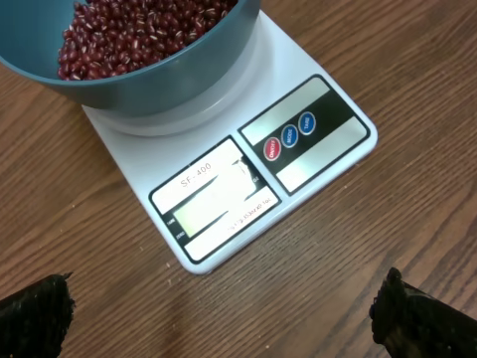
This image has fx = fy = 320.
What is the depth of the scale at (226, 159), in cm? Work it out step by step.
Real size ~ 15.1 cm
Edges: (137, 196), (324, 71)
Size in pixels = sqrt((324 - 137)**2 + (196 - 71)**2) = 225 px
Distance = focal length * real size / size in pixels = 320 * 15.1 / 225 = 21.5 cm
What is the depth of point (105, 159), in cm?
24.8
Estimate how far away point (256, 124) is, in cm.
21.4
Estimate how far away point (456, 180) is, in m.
0.203
